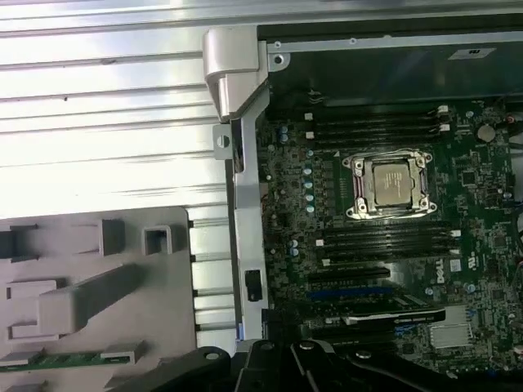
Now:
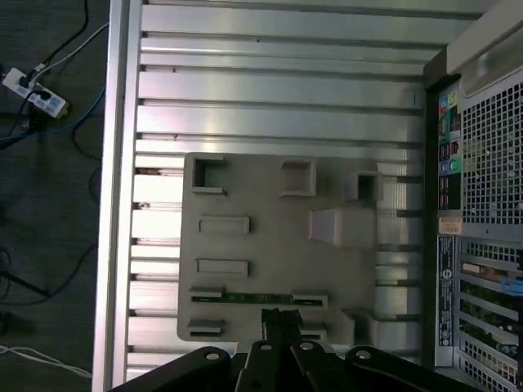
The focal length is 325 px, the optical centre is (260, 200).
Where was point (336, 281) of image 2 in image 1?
[154, 332]
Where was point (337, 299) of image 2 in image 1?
[155, 349]
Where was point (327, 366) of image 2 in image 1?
on the gripper
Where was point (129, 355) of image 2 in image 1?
out of view
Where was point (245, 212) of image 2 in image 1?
[59, 272]
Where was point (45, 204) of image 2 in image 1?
out of view
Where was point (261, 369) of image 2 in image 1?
on the gripper
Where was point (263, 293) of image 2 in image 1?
[82, 351]
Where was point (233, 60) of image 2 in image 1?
[41, 122]
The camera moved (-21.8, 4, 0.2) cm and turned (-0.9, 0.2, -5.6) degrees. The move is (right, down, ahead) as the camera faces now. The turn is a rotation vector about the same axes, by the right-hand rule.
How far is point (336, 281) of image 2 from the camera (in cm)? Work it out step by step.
Match in image 1: (154, 332)
Lens distortion: small
Corrected for the turn = (154, 332) rotated by (0.9, -0.2, 5.6) degrees = (141, 315)
Parallax in x = 141 - 336 = -195 px
Pixels from centre = 141 - 260 = -119 px
Depth = (focal length · move right - pixels from centre · move ahead) / parallax = (325 · (-21.8) - (-119) · 0.2) / (-195) = (-7085 - (-23.8)) / (-195) = -7061.2 / (-195) = 36.2 cm
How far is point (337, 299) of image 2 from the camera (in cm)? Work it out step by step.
Match in image 1: (155, 349)
Lens distortion: small
Corrected for the turn = (155, 349) rotated by (0.9, -0.2, 5.6) degrees = (141, 332)
Parallax in x = 141 - 337 = -196 px
Pixels from centre = 141 - 260 = -119 px
Depth = (focal length · move right - pixels from centre · move ahead) / parallax = (325 · (-21.8) - (-119) · 0.2) / (-196) = (-7085 - (-23.8)) / (-196) = -7061.2 / (-196) = 36.0 cm
